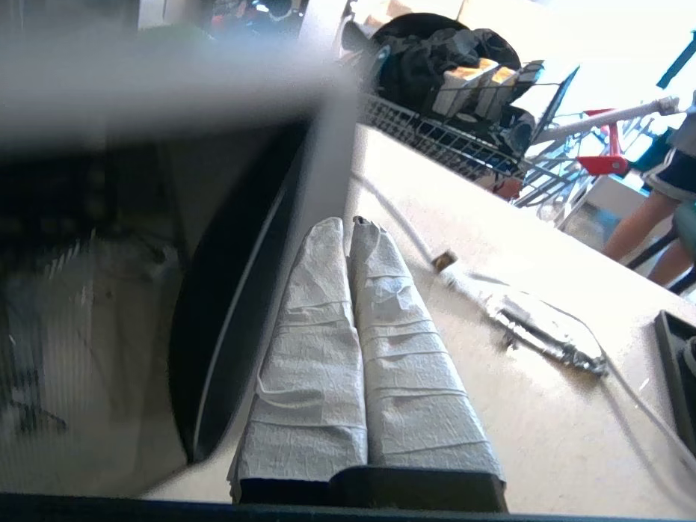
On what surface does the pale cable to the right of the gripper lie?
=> The pale cable lies on a light-coloured tabletop.
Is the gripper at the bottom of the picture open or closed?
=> Closed, or very nearly so
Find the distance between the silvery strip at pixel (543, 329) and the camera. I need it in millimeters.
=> 594 millimeters
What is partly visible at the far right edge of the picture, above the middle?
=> A person's bare legs and dark shorts
